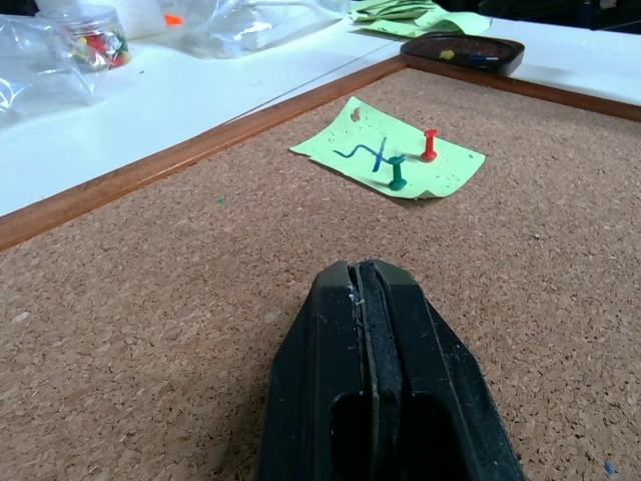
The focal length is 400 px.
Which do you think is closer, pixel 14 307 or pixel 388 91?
pixel 14 307

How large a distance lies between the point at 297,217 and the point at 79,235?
0.08m

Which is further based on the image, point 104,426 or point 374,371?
point 104,426

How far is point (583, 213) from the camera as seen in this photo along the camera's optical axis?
0.15 meters

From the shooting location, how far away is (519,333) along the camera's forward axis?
0.11 m

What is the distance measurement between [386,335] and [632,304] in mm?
97

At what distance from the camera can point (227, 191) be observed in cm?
16.4

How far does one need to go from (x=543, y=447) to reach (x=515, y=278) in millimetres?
54

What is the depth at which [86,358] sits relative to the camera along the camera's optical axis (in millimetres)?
103

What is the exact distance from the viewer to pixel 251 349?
106mm

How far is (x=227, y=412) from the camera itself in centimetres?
9.2

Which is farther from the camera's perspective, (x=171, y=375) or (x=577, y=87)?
(x=577, y=87)

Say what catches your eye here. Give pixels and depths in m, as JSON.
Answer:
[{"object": "green note", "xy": [374, 152], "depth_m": 0.189}, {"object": "red pushpin", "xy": [429, 146], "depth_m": 0.182}, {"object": "green pushpin", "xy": [398, 172], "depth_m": 0.163}]

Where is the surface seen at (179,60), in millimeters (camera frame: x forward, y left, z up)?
(349, 132, 165)

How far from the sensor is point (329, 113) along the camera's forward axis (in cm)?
22.6

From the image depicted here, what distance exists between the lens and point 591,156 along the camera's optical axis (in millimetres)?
187

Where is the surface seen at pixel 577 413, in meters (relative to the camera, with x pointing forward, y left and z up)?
(0.091, -0.060, -0.041)

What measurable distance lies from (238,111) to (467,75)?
6.43 inches
